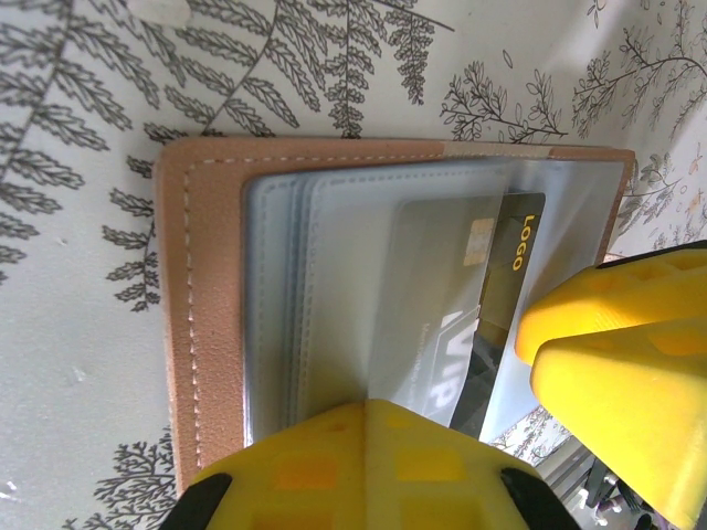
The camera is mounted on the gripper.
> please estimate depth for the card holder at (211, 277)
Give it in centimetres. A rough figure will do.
7 cm
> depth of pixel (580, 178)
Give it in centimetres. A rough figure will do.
13 cm
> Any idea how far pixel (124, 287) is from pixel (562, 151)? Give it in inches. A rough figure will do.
5 in
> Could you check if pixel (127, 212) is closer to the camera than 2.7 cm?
No
